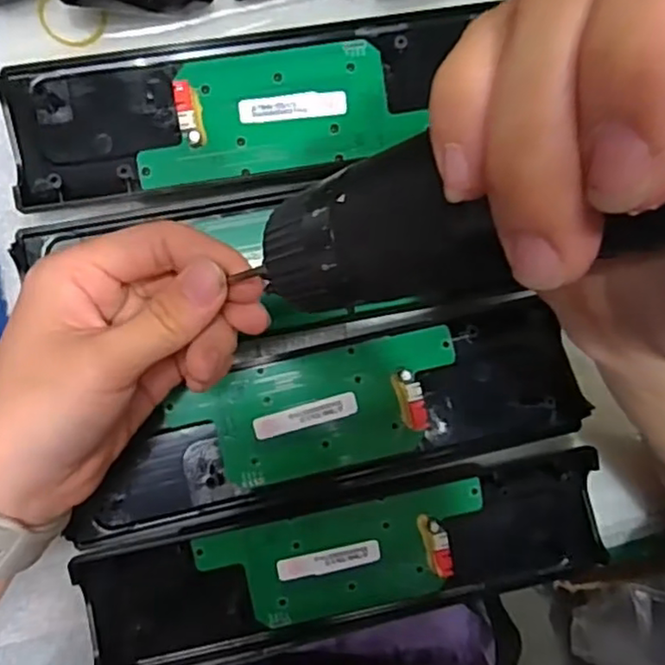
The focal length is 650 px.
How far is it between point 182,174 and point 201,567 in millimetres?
182

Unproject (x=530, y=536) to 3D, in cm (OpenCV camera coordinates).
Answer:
(9.7, 10.3, 32.8)

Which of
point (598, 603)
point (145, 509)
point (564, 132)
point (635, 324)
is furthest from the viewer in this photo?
point (598, 603)

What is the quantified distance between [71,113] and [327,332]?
156 mm

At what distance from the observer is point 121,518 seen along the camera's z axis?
11.36 inches

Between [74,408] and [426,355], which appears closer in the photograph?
[74,408]

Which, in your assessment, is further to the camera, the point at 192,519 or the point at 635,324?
the point at 192,519

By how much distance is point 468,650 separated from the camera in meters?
0.423

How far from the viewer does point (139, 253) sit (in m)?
0.229

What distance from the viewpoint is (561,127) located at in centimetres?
10.1

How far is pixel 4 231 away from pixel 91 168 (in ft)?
0.162

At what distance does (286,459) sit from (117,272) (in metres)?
0.120

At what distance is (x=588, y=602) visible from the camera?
1.076 meters

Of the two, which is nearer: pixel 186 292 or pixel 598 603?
pixel 186 292

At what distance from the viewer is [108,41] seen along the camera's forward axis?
302 mm

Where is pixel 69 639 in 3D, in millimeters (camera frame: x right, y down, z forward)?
(-125, 146, 287)

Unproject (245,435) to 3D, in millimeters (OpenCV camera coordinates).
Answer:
(-41, 49, 298)

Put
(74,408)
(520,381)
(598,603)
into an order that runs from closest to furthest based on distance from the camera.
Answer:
(74,408)
(520,381)
(598,603)

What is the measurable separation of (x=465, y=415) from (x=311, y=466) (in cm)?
8.0

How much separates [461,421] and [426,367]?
1.31 inches

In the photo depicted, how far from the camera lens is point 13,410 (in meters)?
0.204

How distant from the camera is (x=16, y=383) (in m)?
0.206

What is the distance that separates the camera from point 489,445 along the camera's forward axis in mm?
325
